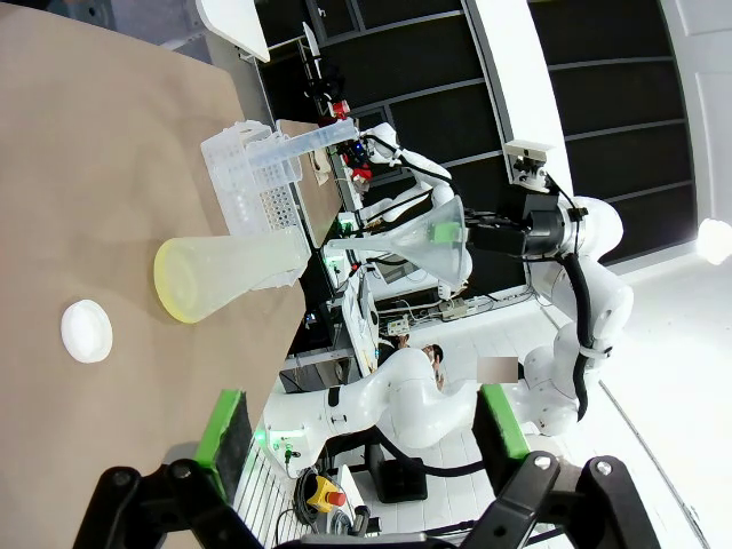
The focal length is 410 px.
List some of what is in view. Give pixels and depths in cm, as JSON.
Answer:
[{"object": "flask", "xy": [230, 276], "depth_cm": 43.0}]

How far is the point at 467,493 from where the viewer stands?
2.761 metres

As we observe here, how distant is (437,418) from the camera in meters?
0.808

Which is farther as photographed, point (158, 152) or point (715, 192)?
point (715, 192)

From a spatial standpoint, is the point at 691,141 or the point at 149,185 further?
the point at 691,141

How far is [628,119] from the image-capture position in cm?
409.1

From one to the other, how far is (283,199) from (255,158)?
0.184 meters

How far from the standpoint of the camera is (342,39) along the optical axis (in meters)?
4.189

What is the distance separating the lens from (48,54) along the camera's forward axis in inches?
10.82

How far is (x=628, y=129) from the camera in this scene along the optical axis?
4139mm

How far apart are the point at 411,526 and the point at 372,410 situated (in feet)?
7.584

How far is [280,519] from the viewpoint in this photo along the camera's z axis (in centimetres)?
81.7

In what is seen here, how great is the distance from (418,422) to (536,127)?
14.196 ft

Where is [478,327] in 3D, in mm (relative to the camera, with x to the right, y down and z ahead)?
(1400, 560, 4914)

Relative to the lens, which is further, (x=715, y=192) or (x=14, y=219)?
(x=715, y=192)

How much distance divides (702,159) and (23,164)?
20.560ft

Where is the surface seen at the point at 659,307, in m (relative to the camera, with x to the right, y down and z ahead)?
(3.419, 0.292, 3.933)

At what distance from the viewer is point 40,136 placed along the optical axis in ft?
0.886
